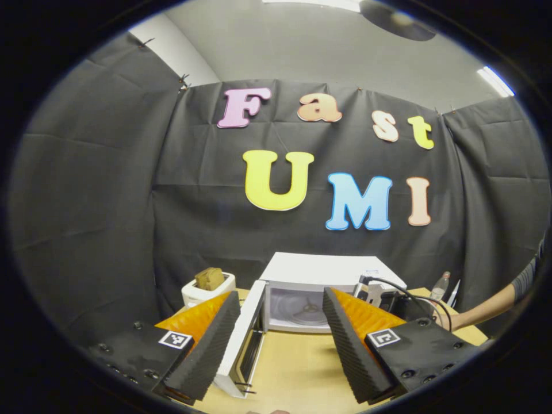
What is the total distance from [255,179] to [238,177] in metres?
0.083

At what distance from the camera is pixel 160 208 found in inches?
32.52

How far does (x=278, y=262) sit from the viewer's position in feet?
2.029

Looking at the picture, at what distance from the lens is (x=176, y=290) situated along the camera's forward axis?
82.8 centimetres

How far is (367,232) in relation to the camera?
86.1 centimetres

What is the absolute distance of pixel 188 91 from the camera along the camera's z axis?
3.032ft

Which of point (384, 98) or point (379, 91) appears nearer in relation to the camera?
point (384, 98)

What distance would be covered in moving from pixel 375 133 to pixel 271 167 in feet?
2.203

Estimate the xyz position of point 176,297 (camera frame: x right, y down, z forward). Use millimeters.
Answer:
(-581, 586, 825)

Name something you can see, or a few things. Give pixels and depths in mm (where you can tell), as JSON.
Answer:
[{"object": "open door", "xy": [243, 338], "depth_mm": 230}, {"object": "counter", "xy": [292, 368]}, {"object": "white oven", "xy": [326, 269], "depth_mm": 547}, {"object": "forearm", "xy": [487, 311]}, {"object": "small white box", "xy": [196, 294], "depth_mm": 476}, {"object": "bottle", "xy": [440, 286]}]

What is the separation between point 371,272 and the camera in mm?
505

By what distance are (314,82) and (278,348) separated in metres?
1.586

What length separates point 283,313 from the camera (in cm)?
58.4

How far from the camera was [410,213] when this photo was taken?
84.9cm

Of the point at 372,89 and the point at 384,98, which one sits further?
the point at 372,89

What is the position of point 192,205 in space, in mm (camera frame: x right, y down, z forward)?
(-414, -10, 851)

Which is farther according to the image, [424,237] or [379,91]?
[379,91]

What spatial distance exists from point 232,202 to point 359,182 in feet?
2.155
